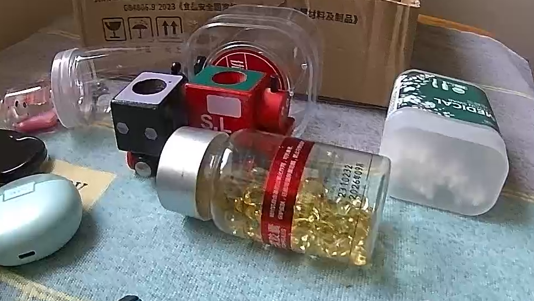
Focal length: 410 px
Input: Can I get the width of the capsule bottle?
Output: ~4.2 centimeters
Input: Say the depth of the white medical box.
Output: ~17.7 centimeters
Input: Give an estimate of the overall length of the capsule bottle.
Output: ~9.0 centimeters
